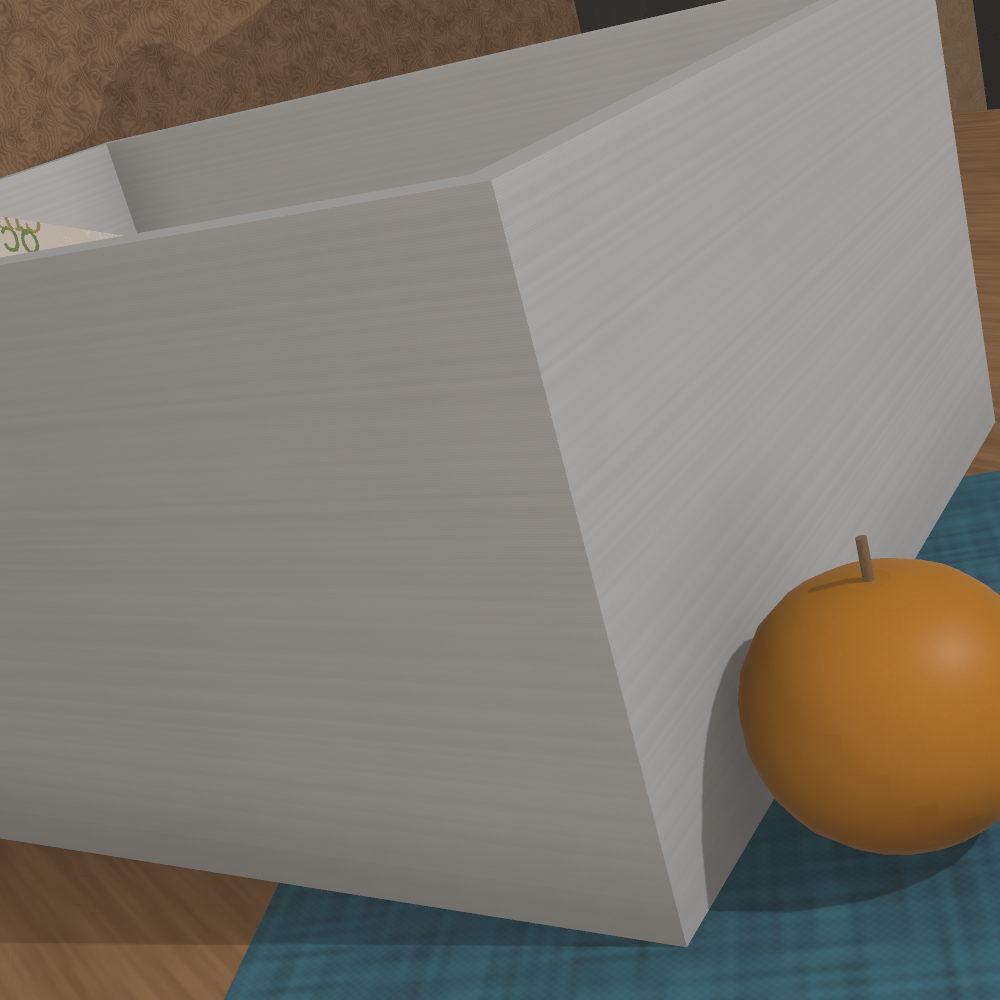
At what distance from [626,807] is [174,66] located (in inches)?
35.74

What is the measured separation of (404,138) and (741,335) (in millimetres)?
299

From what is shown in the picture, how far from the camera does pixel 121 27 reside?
1.056 meters

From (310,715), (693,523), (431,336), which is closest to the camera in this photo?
(431,336)

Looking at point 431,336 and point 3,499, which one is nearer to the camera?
point 431,336

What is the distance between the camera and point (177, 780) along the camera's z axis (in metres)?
0.382

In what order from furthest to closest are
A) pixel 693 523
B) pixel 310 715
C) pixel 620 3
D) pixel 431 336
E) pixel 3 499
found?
1. pixel 620 3
2. pixel 3 499
3. pixel 310 715
4. pixel 693 523
5. pixel 431 336

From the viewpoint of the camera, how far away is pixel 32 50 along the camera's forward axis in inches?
40.32

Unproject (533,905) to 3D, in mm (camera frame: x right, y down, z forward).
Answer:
(8, 93, 334)

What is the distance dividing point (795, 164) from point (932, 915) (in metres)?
0.191

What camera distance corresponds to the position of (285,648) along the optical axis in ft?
1.111

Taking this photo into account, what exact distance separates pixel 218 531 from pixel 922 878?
0.573 feet

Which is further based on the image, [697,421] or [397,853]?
[397,853]

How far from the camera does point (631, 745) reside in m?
0.298

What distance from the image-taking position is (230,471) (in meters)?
0.322

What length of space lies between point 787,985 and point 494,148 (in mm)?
384

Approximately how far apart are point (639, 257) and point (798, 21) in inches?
4.77

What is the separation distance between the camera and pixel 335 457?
0.305 meters

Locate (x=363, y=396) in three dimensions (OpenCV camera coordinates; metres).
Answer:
(-0.028, -0.021, 0.294)

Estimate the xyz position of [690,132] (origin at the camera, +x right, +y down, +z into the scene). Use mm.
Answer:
(43, -83, 327)

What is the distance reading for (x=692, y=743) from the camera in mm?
320

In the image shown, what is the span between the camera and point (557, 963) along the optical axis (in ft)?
1.055
